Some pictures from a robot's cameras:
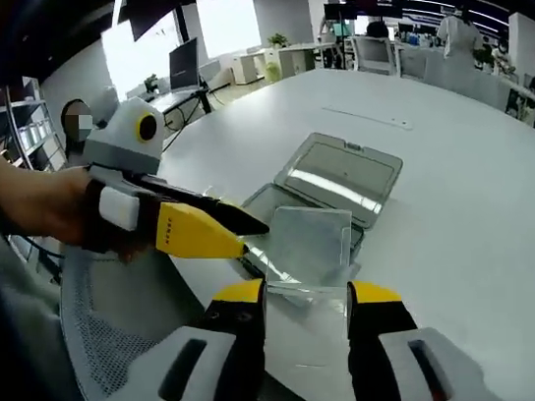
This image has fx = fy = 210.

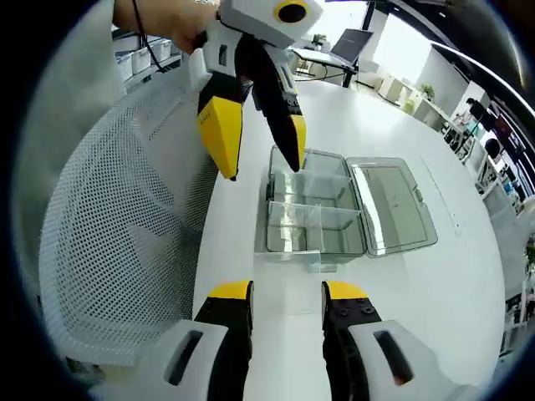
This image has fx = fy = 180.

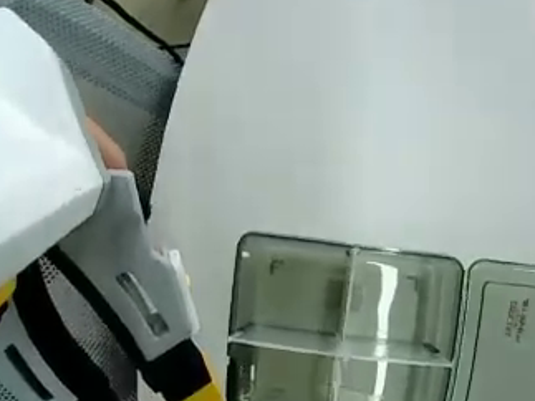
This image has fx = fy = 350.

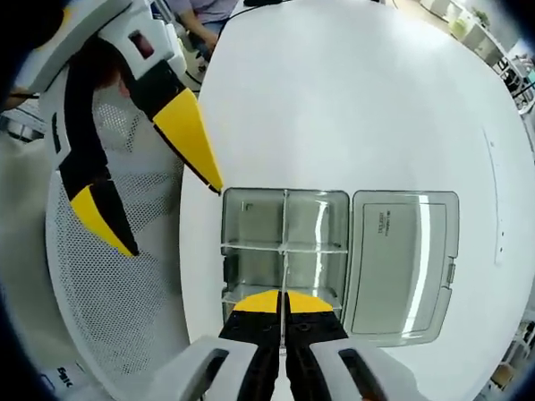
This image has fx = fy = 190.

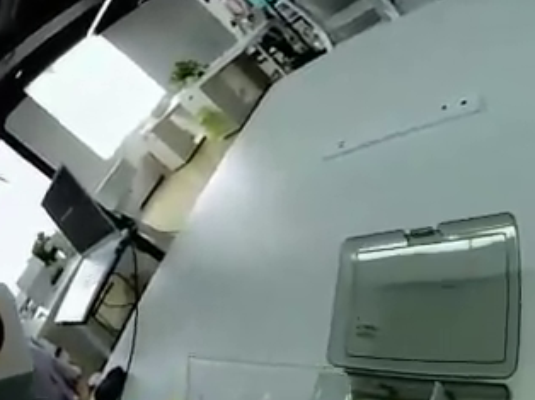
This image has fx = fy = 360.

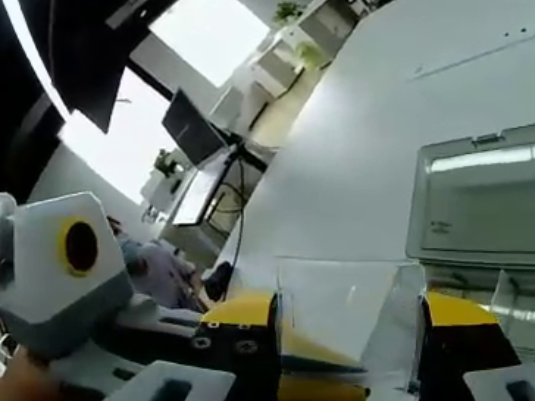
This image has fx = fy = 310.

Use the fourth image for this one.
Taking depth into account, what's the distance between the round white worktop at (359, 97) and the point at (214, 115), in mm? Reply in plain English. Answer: About 207 millimetres apart.
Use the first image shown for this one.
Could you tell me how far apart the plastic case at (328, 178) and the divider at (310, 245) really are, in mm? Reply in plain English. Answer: ~182 millimetres
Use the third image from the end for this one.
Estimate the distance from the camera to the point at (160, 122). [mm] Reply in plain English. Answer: Roughly 68 millimetres.
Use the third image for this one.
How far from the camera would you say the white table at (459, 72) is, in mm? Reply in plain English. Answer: The depth is 227 millimetres.
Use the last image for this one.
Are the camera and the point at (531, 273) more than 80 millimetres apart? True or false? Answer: True
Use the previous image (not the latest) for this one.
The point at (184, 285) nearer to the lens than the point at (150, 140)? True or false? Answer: True
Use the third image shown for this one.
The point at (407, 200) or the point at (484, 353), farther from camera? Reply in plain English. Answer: The farther one is the point at (407, 200).
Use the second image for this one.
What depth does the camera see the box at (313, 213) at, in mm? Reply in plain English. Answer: Estimated at 204 millimetres.
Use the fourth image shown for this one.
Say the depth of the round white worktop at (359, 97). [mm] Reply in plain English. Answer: The depth is 216 millimetres.
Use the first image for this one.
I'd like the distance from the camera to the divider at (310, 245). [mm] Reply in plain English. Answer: The depth is 132 millimetres.
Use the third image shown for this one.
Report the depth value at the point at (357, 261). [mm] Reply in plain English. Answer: The point at (357, 261) sits about 205 millimetres away.
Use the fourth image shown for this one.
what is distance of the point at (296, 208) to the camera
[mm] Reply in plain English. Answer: Depth: 208 millimetres.
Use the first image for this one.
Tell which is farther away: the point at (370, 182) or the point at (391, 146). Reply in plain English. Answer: The point at (391, 146) is the more distant one.
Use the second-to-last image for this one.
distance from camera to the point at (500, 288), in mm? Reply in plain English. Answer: Roughly 210 millimetres from the viewpoint.
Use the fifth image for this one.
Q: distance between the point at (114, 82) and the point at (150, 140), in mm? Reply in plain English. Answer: Roughly 1021 millimetres.
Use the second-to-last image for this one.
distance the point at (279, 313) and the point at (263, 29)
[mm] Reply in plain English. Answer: Approximately 3570 millimetres.
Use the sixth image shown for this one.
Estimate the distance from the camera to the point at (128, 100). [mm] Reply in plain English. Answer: Somewhere near 3429 millimetres.
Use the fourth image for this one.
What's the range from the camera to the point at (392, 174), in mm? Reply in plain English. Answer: Approximately 198 millimetres.
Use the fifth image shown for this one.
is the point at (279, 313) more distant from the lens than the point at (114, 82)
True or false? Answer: False
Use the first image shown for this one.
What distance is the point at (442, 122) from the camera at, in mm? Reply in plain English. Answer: 420 millimetres.
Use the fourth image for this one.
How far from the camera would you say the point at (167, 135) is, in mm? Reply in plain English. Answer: 71 millimetres from the camera.
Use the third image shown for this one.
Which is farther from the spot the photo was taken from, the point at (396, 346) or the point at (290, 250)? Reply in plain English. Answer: The point at (290, 250) is further away.
